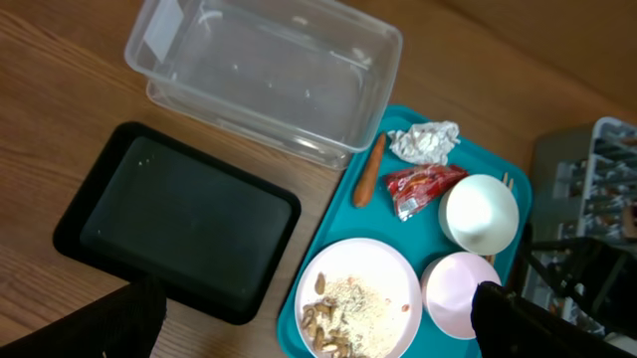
Input: Which is nearer to us in this shot, pixel (439, 120) or pixel (368, 316)?
Output: Pixel (368, 316)
Input: I'm wondering how far pixel (368, 316) is from pixel (92, 39).
Output: 57.1cm
Input: From the camera, how far is pixel (92, 39)?
Output: 47.2cm
Input: Tell which is farther away: pixel (356, 23) or pixel (582, 78).
Output: Pixel (582, 78)
